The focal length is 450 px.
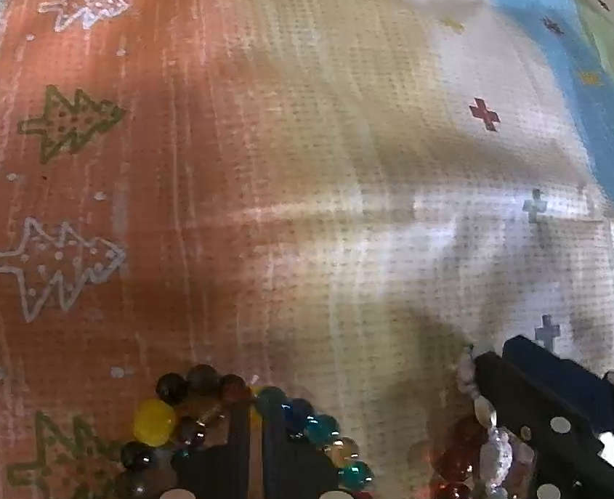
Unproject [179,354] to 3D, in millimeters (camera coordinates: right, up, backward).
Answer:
(-39, -32, -131)

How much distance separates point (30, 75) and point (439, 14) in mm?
218

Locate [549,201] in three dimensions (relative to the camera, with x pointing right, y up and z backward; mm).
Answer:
(115, 26, -189)

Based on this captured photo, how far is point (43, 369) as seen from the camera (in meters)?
0.114

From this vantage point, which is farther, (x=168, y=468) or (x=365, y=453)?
(x=365, y=453)

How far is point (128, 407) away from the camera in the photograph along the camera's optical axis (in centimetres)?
12.1

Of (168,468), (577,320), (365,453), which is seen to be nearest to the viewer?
(168,468)

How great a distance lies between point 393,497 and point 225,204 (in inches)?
4.59

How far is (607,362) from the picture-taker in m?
0.180

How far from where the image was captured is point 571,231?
0.190m

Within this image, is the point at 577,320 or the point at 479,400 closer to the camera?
the point at 479,400

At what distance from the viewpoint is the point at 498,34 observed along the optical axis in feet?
0.809

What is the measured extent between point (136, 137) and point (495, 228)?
147 millimetres

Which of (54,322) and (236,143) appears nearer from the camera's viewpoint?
(54,322)

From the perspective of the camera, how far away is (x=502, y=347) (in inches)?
6.59

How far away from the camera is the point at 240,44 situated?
0.594 ft

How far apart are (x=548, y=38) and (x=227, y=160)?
0.279 meters

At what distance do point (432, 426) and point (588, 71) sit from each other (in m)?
0.301

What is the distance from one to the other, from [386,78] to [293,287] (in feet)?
0.373

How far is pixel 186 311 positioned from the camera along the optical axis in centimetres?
13.2

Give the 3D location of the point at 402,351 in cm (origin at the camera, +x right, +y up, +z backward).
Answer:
(3.5, -3.6, -15.5)

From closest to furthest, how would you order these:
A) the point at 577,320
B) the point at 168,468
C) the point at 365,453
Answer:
the point at 168,468 → the point at 365,453 → the point at 577,320

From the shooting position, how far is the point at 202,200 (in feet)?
0.478
